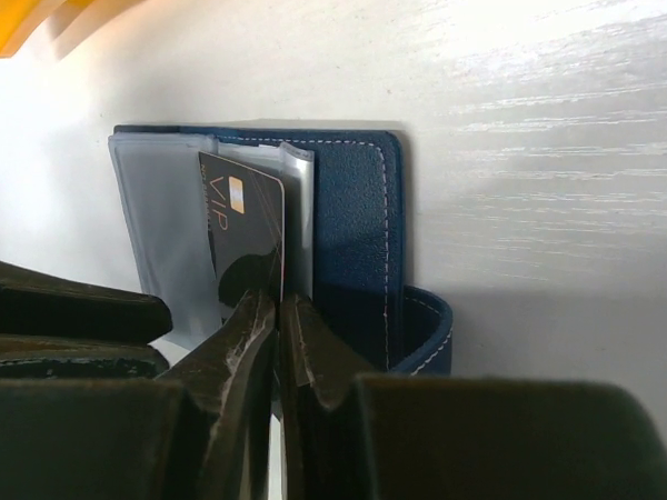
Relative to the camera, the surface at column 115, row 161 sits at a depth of 22.1 centimetres.
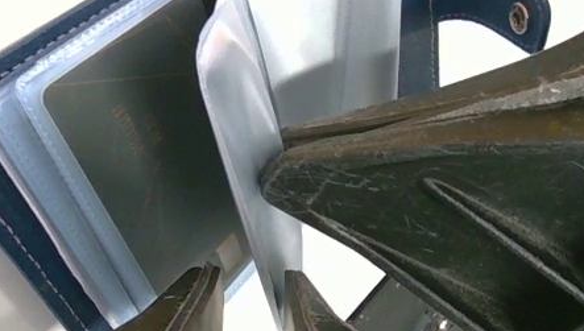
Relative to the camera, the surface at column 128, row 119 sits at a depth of 14.4 centimetres.
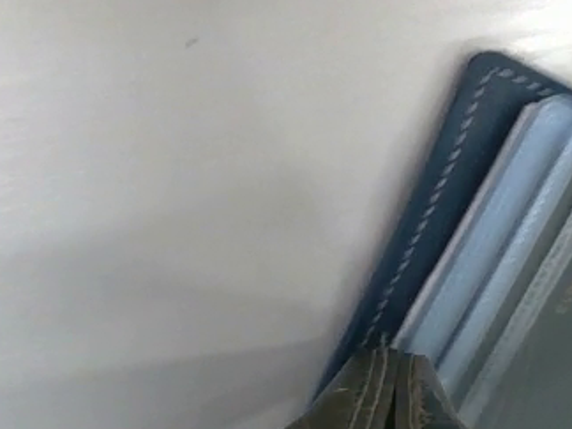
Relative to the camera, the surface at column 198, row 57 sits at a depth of 12.6 centimetres.
